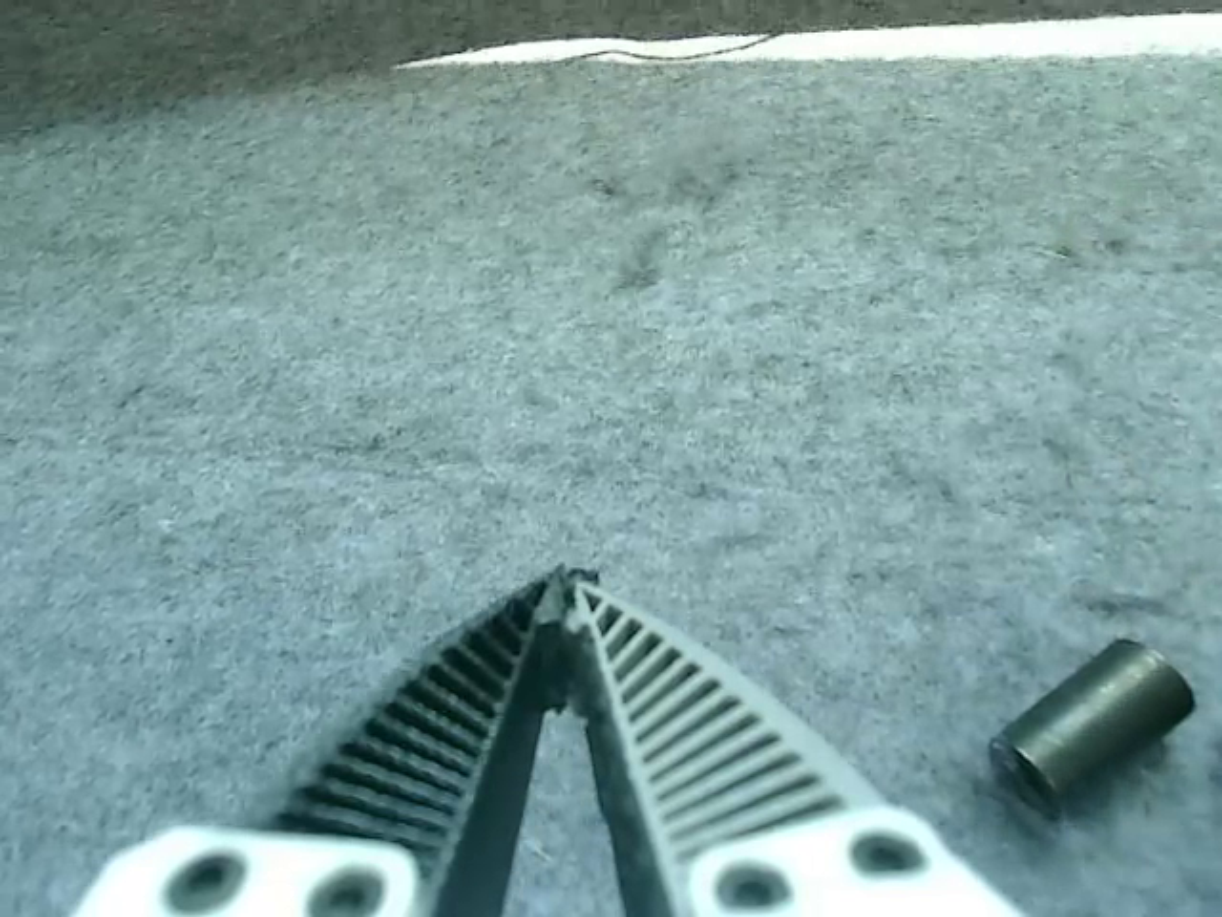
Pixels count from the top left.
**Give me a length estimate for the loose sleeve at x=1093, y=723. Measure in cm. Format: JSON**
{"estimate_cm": 3.7}

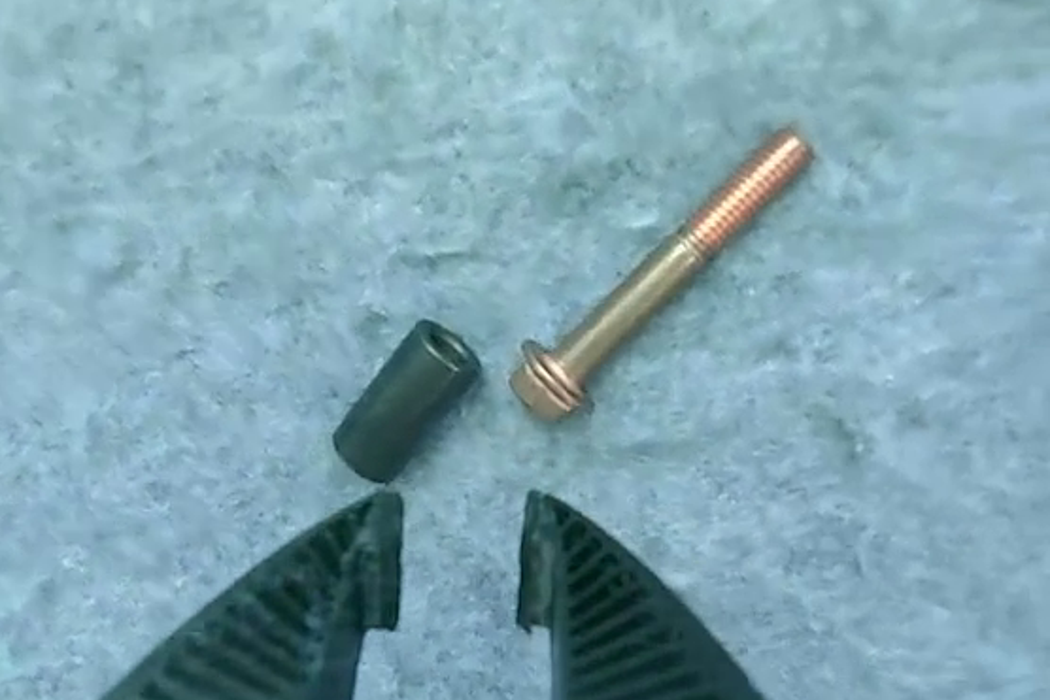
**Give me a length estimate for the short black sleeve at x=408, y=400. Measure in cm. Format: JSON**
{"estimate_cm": 3.8}

